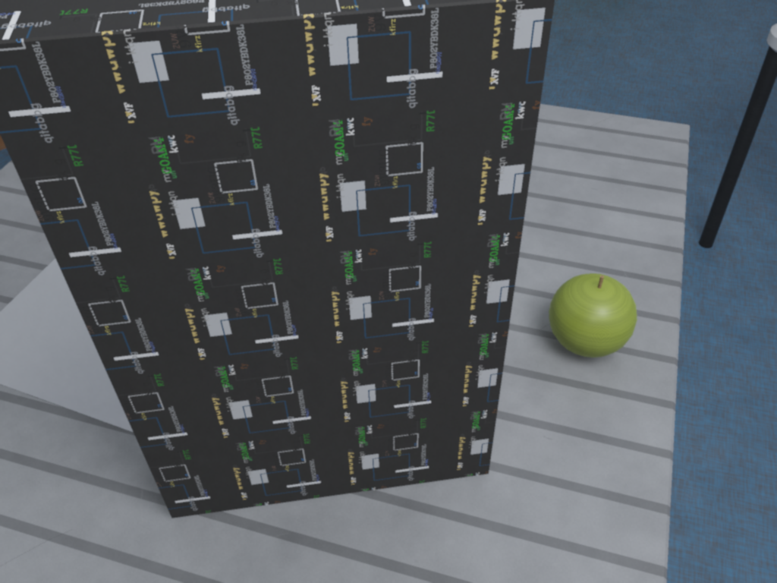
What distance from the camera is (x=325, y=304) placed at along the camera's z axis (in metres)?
0.351

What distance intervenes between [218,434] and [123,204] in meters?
0.159

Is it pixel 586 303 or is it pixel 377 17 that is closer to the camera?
pixel 377 17

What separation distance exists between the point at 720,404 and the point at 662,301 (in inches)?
31.40

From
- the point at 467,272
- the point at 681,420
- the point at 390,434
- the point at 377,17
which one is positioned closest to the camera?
the point at 377,17

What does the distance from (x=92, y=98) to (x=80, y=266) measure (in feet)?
0.262

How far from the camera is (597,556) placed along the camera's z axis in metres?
0.441

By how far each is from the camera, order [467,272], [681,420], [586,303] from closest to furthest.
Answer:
[467,272] → [586,303] → [681,420]

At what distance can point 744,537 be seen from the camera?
1.110 m

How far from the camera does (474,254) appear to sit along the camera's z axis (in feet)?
1.123

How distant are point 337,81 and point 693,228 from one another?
147.6 cm

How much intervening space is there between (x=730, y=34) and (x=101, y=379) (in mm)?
2179

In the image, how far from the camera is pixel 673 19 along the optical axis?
88.85 inches

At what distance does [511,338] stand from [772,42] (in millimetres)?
970

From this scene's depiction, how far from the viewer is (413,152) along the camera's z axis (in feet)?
0.979

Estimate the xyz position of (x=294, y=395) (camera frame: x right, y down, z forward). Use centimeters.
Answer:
(-4.9, 5.4, 39.5)

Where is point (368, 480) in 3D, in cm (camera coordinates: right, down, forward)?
(-1.2, 11.5, 46.3)

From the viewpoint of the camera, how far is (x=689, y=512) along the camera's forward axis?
1.140 meters

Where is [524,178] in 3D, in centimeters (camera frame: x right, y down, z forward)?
(5.6, -4.7, 31.6)

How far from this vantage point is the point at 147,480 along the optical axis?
48.2cm

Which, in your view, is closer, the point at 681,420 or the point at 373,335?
the point at 373,335

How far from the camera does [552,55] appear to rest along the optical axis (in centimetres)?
212.0

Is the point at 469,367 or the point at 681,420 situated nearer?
the point at 469,367
